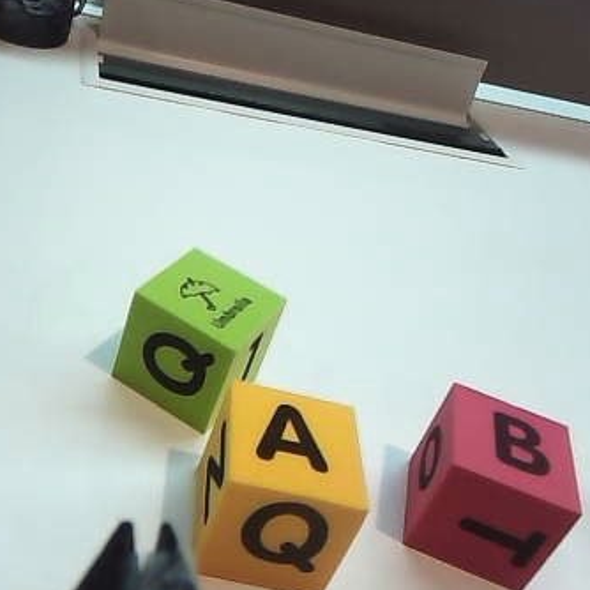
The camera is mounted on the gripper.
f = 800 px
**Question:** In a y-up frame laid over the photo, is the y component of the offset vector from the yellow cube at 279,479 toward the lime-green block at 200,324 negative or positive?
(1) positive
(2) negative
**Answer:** 1

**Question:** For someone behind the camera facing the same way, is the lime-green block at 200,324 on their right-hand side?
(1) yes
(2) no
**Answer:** 2

